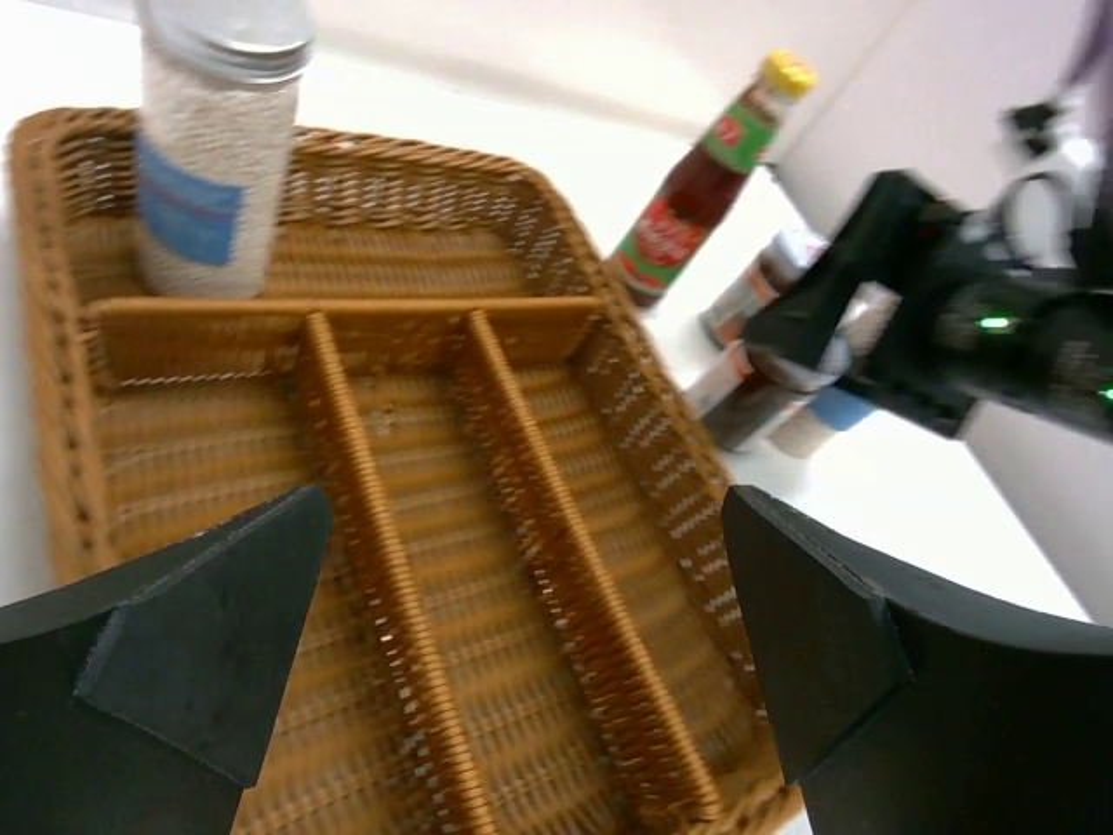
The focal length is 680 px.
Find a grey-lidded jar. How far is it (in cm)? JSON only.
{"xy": [226, 61], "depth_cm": 23.4}
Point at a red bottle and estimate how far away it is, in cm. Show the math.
Position in the image: (698, 192)
Endpoints: (683, 158), (736, 194)
Size in the image = sqrt((736 - 683)**2 + (194 - 158)**2) = 64 px
Physical size ~ 4.3 cm
Depth = focal length * physical size / size in the image = 680 * 4.3 / 64 = 45.7 cm
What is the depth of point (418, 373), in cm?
37.7
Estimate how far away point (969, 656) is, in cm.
6.3
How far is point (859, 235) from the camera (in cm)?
32.6
